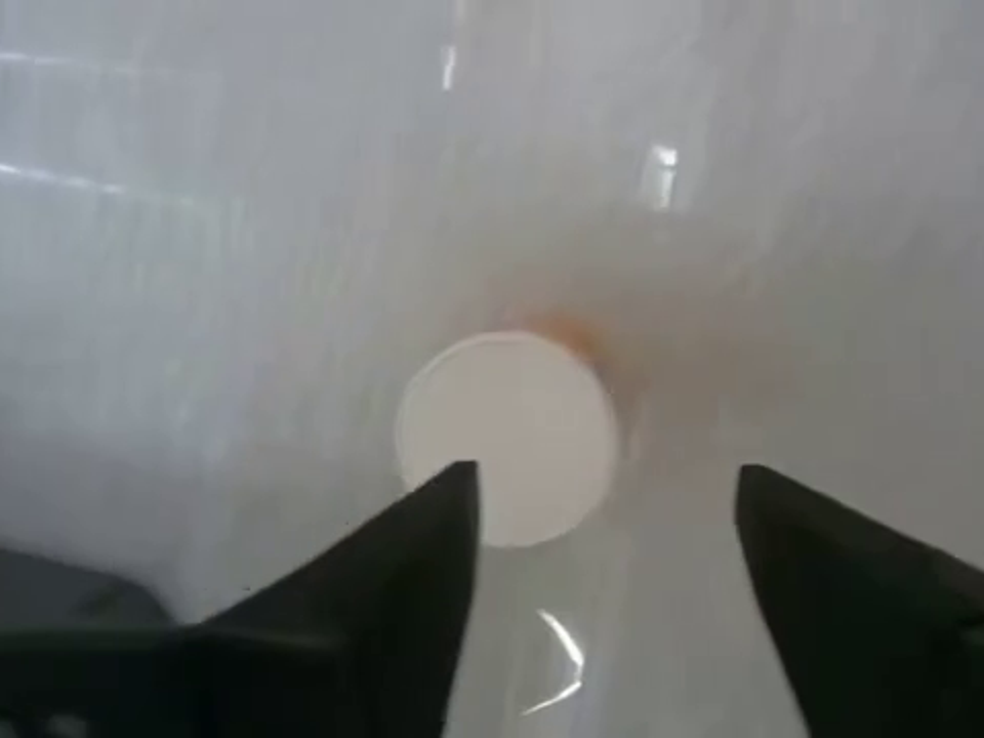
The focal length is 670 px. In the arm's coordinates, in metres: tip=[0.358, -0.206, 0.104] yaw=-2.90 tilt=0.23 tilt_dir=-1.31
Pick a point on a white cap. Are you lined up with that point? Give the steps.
White cap: at (507, 408)
Spot straight below the gripper: (599, 443)
Offset right in the picture ≈ -0.021 m
Offset up in the picture ≈ 0.007 m
Picture right, in the arm's axes = (cos(yaw), sin(yaw)) = (cos(-2.90), sin(-2.90)) = (-0.971, -0.239)
Picture up, in the arm's axes = (-sin(yaw), cos(yaw)) = (0.239, -0.971)
Move = offset right * picture right + offset up * picture up = -0.021 * (-0.971, -0.239) + 0.007 * (0.239, -0.971) = (0.022, -0.002) m
Target = tip + move = (0.358, -0.206) + (0.022, -0.002) = (0.380, -0.208) m
Distance to move = sqrt(0.022^2 + (-0.002)^2) = 0.022 m
Lined up (within 0.02 m)? 0.022 >= 0.02, so no
